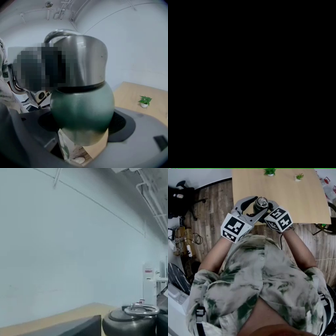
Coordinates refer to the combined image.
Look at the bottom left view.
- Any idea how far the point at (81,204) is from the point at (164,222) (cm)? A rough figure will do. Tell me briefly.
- The estimated distance from the point at (164,222) to the point at (81,204) is 313 centimetres.
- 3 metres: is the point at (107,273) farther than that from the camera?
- no
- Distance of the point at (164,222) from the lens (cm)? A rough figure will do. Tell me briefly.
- From where the picture was taken, the point at (164,222) is about 290 centimetres away.
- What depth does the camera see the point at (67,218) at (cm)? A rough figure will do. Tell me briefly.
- Along the camera's viewing axis, the point at (67,218) is 132 centimetres out.
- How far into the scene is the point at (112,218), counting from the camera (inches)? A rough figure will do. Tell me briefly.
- From where the picture was taken, the point at (112,218) is about 74 inches away.
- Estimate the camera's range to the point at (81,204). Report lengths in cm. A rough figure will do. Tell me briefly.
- Along the camera's viewing axis, the point at (81,204) is 147 centimetres out.
